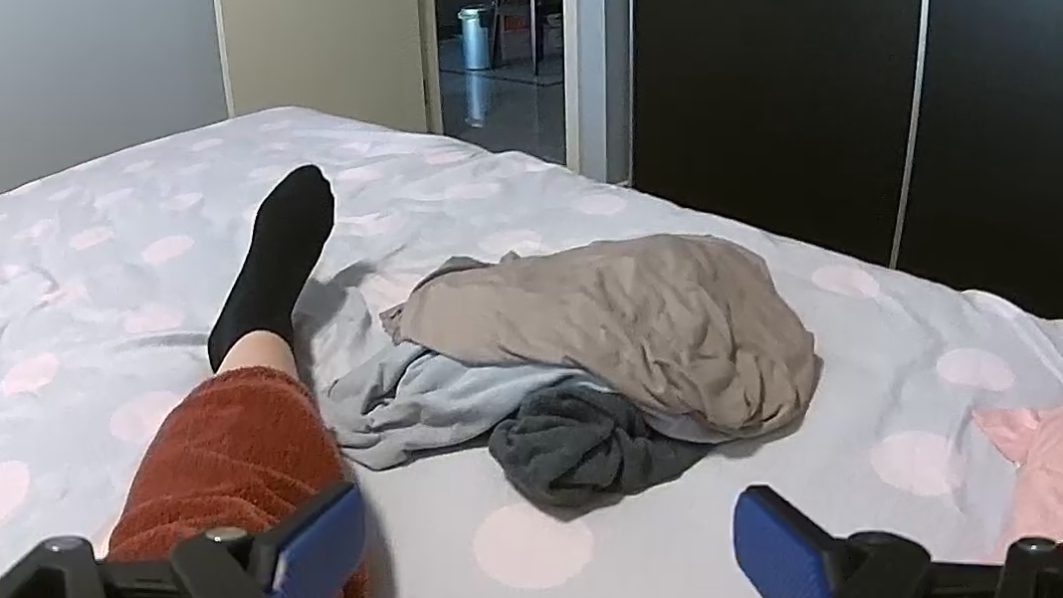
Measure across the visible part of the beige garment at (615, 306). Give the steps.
Real size ~ 32.9 cm
Endpoints: (453, 261), (816, 363)
Size in the image = sqrt((816 - 453)**2 + (363 - 261)**2) = 377 px
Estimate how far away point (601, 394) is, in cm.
49.2
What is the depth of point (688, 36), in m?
1.900
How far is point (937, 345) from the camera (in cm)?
62.6
